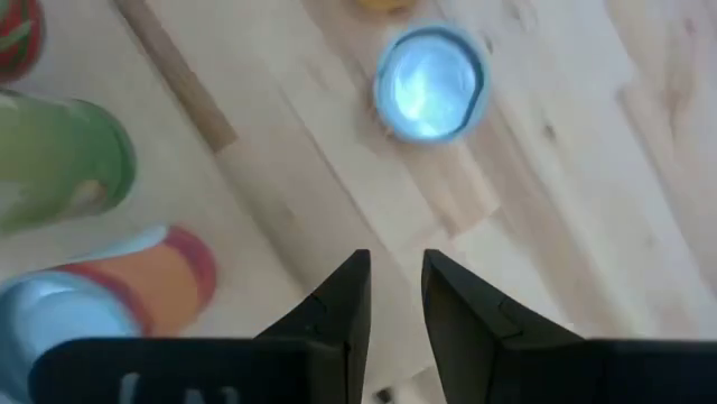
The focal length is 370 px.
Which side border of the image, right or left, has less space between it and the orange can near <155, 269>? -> Left
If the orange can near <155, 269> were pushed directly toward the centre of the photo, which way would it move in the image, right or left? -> Right
